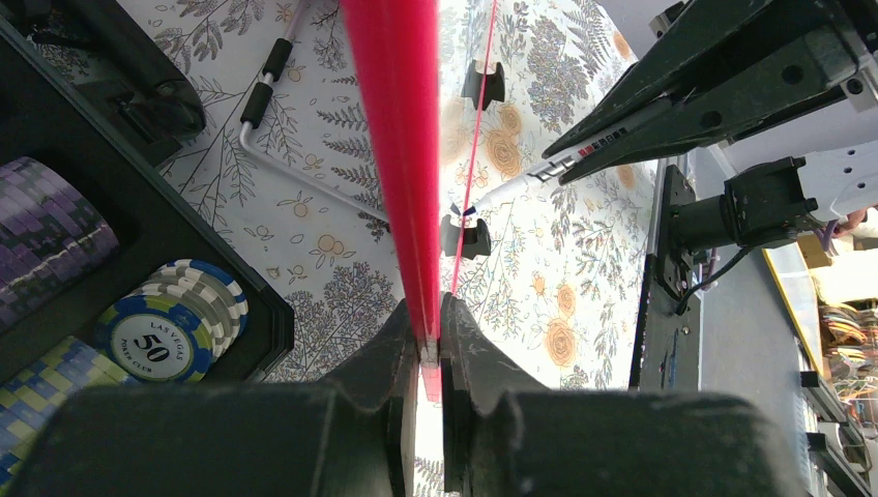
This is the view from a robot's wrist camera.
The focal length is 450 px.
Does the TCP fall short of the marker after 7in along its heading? no
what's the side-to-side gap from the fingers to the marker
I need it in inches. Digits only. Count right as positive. 2.5
